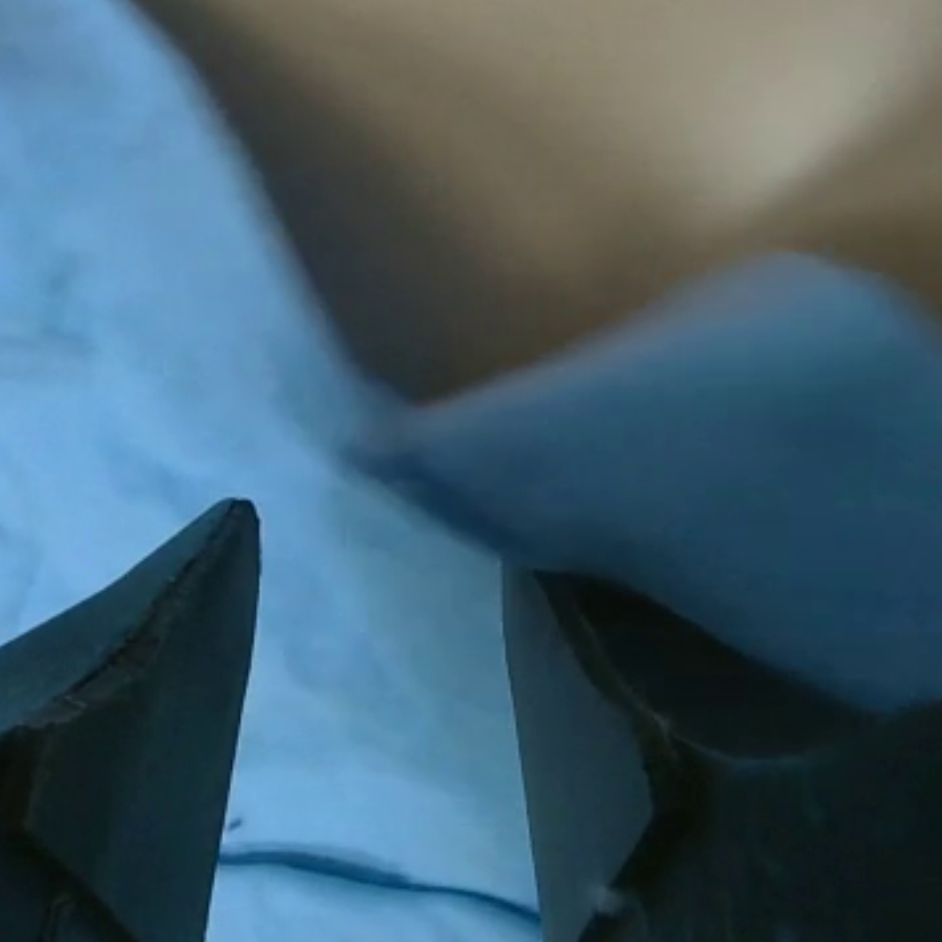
**State whether the cloth at [17, 300] appears left or right of the gripper.**
left

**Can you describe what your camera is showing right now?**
Two dark gripper fingers are held open in front of blue fabric with a raised fold on the right, and a blurry brown and beige surface lies beyond it.

**Approach-axis distance from fingertips to the cloth at [17, 300], please. Answer in cm. Leave out the unit.**
6.4

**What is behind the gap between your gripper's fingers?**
Light blue fabric is behind the gap between the fingers.

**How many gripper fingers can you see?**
Two gripper fingers are visible.

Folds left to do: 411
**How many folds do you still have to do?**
411 folds

